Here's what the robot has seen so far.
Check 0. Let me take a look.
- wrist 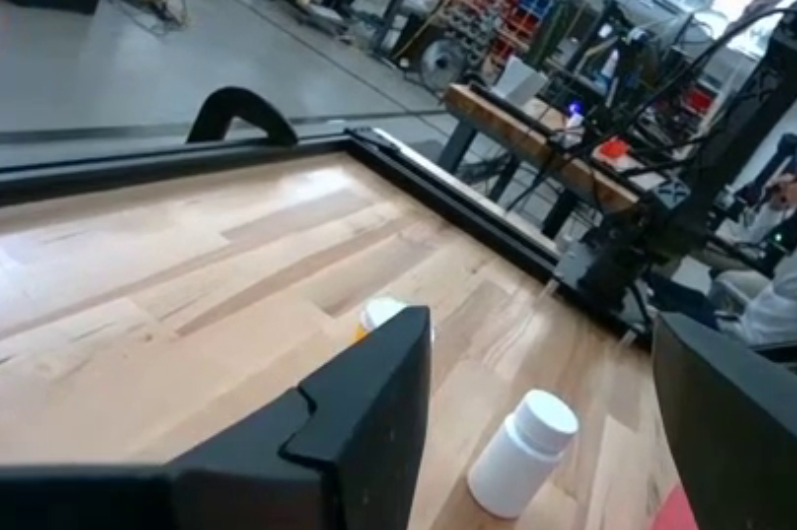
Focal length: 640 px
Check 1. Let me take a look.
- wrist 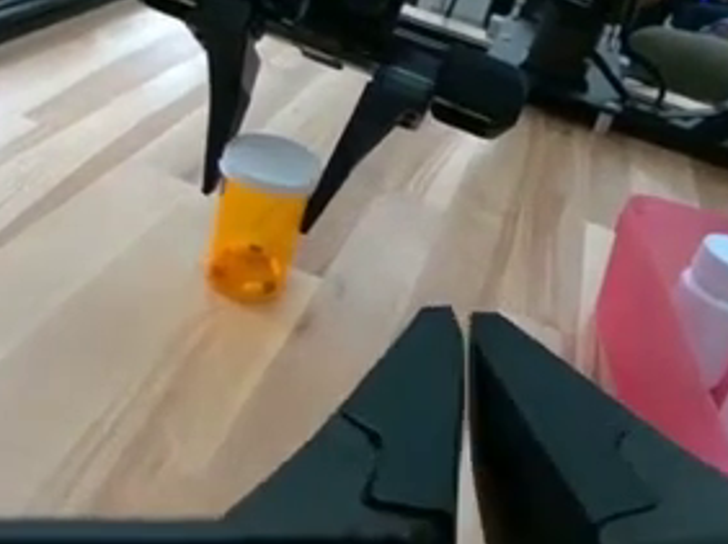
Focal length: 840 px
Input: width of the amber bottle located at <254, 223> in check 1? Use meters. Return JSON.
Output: {"result_m": 0.039}
